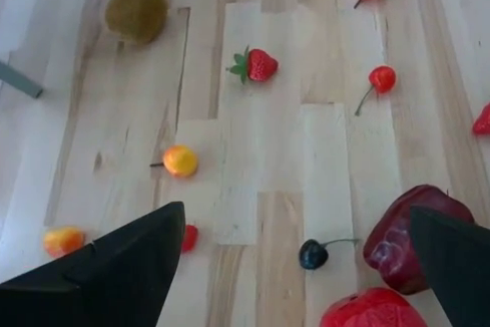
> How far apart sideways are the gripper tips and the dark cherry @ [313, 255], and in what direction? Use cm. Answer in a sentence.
The left/right displacement of the dark cherry @ [313, 255] relative to the tool tip is 2.6 cm right.
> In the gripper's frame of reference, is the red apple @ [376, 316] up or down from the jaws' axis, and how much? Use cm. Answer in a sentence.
In the end effector frame, the vertical misalignment between the approach axis and the red apple @ [376, 316] is 11.3 cm down.
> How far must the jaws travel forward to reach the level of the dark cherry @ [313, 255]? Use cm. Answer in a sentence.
Measured along the approach axis, the fingertips are short of the dark cherry @ [313, 255] by 12.8 cm.
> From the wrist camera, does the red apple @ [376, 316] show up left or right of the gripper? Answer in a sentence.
The red apple @ [376, 316] is positioned to the gripper's right.
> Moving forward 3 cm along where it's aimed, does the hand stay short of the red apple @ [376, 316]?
Yes
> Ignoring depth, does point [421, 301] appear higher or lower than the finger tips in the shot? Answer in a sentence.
In the shot, point [421, 301] appears lower than the finger tips.
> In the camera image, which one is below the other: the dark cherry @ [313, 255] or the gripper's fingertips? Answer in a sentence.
The dark cherry @ [313, 255] appears below the gripper's fingertips in the camera image.
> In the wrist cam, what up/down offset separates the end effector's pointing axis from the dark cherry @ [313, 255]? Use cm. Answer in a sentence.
In the wrist view, the vertical jog that puts the tool tip in line with the dark cherry @ [313, 255] is 10.9 cm down.
